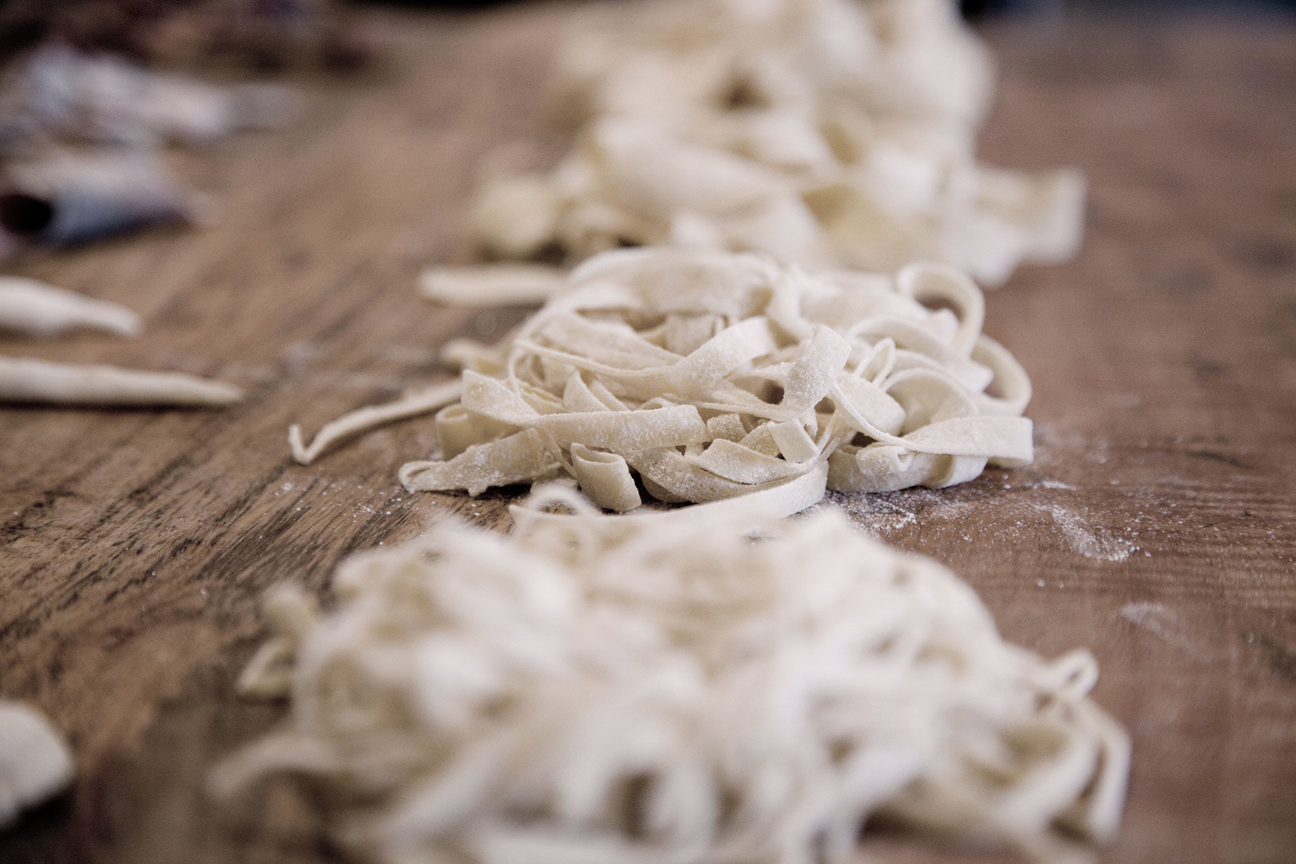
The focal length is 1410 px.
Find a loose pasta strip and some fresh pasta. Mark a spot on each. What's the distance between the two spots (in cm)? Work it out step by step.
Loose pasta strip: pixel (371, 420), depth: about 37.5 cm
Fresh pasta: pixel (729, 383), depth: about 34.3 cm
Gap across the image: about 9.4 cm
Depth gap = 37.5 - 34.3 = 3.2 cm
Total distance = sqrt(gap across the image^2 + depth gap^2) = sqrt(9.4^2 + 3.2^2) = 9.9 cm
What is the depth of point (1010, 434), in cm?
34.1
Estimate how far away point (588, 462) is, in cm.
32.8
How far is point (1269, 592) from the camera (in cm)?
31.3
